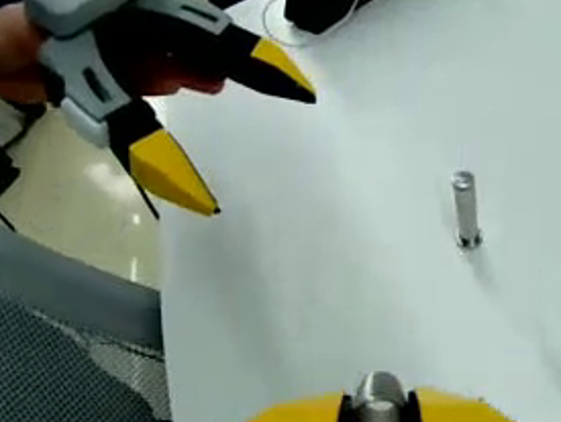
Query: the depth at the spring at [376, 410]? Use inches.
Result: About 4.1 inches.
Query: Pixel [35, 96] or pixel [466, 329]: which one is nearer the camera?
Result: Pixel [466, 329].
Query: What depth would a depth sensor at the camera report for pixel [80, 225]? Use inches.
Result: I'd say 74.8 inches.
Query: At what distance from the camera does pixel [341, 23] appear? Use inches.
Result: Maybe 18.0 inches.
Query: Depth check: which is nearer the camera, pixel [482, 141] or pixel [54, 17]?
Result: Closer: pixel [54, 17]
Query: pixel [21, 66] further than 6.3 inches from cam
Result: yes
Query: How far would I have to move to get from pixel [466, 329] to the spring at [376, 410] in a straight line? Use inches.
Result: About 5.1 inches, straight-line.
